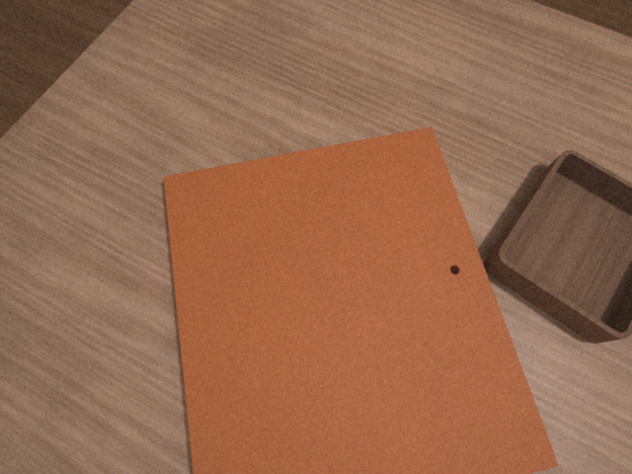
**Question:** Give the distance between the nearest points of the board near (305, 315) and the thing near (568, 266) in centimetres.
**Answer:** roughly 0.4 cm

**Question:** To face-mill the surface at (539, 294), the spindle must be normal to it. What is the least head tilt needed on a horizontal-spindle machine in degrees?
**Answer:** roughly 0°

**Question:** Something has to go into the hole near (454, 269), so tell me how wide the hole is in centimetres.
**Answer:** roughly 0.6 cm

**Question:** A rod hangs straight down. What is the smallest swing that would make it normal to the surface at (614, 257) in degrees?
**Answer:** roughly 0°

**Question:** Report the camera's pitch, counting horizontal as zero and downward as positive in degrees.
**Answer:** roughly 69°

